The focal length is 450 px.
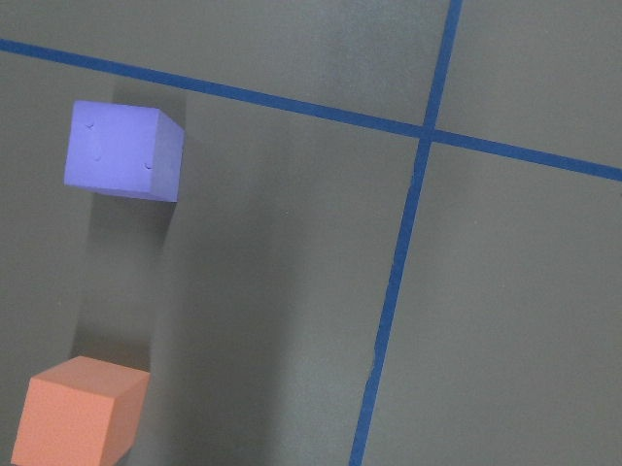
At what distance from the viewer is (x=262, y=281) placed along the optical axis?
0.37 m

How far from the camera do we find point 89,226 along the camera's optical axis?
0.37 m

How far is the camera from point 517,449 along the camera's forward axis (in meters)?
0.36

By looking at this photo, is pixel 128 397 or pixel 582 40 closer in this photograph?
pixel 128 397

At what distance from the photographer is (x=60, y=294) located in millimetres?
369

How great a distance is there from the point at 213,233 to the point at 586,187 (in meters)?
0.31

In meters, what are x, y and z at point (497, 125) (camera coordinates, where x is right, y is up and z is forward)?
(0.152, 0.087, 0.368)

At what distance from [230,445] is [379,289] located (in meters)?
0.17

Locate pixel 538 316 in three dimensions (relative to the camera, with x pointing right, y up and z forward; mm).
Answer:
(184, -69, 362)

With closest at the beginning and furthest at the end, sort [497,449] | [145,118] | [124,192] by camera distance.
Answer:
[145,118] < [124,192] < [497,449]

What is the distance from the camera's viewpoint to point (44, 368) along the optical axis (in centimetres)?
36.7

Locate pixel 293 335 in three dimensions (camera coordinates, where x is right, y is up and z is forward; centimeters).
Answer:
(-1.4, -8.5, 36.5)

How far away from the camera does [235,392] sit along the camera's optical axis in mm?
364

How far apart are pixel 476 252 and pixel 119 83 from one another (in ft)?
1.07

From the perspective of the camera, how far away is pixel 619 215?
0.36 m

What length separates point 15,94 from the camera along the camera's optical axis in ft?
1.23

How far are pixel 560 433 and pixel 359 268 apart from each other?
8.20 inches

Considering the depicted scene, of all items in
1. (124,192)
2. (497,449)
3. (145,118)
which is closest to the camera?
(145,118)

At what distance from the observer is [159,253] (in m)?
0.37

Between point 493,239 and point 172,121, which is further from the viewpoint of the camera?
point 493,239

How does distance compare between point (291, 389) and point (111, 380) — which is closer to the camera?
point (111, 380)

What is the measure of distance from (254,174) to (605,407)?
341 mm

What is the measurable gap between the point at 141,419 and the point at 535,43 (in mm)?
447
